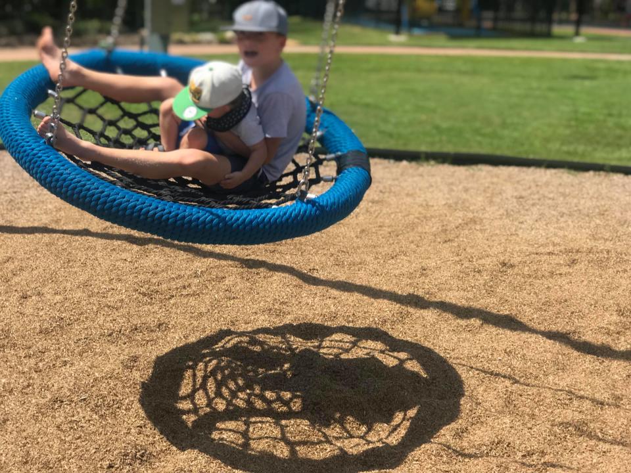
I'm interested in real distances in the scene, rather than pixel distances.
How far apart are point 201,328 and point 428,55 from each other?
12.0 metres

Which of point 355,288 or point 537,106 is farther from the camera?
point 537,106

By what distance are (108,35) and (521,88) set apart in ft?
31.6

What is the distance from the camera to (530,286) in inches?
159

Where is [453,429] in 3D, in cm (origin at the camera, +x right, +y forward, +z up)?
(50, 286, -70)

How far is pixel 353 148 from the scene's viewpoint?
138 inches

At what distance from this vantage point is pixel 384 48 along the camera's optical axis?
636 inches

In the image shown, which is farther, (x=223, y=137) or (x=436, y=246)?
(x=436, y=246)

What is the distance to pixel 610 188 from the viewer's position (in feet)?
18.4

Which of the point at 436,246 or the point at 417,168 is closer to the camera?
the point at 436,246

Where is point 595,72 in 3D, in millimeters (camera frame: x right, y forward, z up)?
(4314, 12164, 2530)

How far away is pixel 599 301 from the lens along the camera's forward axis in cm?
388

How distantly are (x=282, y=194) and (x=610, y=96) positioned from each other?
25.6ft

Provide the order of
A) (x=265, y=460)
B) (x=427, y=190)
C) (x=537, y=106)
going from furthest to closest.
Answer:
(x=537, y=106) → (x=427, y=190) → (x=265, y=460)

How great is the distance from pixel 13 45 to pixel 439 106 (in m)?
9.28

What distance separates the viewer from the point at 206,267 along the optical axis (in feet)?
13.4

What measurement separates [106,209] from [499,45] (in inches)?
640

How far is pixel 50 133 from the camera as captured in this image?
9.20 ft

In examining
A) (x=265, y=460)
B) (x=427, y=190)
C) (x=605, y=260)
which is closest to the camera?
(x=265, y=460)

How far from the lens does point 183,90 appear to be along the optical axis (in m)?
3.12

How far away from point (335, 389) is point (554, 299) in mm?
1392

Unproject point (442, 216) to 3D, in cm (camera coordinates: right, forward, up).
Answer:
(80, 496, 13)

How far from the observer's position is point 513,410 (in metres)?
2.99
